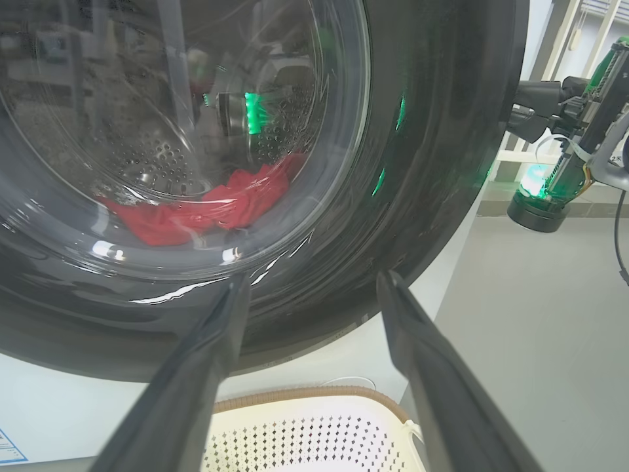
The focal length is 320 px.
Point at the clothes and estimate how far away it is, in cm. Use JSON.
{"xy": [208, 210], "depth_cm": 33.3}
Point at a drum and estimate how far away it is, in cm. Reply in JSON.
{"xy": [155, 157], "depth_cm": 31.0}
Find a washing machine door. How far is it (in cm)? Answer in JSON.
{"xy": [438, 164], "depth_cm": 25.0}
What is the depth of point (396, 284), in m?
0.094
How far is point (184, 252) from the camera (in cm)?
32.3
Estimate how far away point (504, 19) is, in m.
0.191
